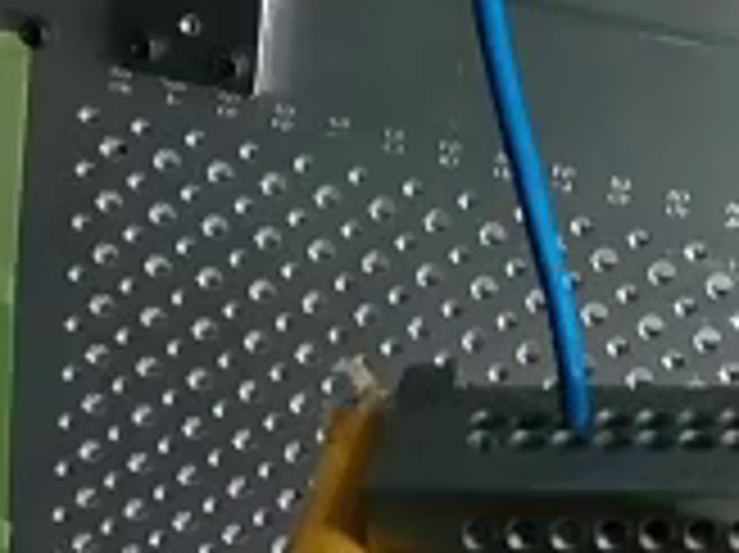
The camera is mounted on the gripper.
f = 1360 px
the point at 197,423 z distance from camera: 20.8 in
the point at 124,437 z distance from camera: 21.3 in
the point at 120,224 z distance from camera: 20.2 in
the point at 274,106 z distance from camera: 18.9 in
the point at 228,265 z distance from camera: 19.8 in
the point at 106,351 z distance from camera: 20.9 in
